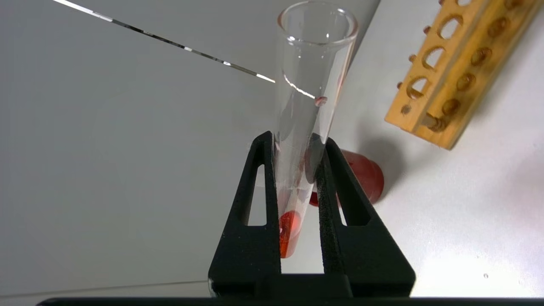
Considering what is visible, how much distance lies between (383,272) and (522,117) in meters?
0.297

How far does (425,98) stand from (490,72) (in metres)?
0.092

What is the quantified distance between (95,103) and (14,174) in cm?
13.6

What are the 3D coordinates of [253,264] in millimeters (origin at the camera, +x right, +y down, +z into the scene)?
(-4, 29, 70)

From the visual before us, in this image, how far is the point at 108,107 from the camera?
0.353 m

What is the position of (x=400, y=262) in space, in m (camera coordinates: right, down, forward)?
(0.033, 0.028, 0.069)

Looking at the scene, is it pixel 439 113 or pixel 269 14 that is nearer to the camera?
pixel 439 113

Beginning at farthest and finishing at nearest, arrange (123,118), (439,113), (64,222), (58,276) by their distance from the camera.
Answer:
(58,276) > (64,222) > (123,118) > (439,113)

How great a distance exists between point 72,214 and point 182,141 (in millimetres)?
188

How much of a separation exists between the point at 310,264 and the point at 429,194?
0.238m

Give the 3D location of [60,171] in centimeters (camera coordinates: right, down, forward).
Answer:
(-27.9, 2.7, 36.2)

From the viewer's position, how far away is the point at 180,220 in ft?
1.558

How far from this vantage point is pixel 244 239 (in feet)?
0.255

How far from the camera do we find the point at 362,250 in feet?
0.238

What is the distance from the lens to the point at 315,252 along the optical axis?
0.464 meters

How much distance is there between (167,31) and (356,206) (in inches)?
13.44

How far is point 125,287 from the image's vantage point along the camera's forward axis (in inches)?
19.20

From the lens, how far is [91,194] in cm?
39.2

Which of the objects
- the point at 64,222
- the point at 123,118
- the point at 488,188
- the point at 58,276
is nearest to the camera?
the point at 488,188

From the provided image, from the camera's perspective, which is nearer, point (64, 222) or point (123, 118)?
point (123, 118)

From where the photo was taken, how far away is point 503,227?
0.259 m

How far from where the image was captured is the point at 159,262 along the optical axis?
1.621 ft
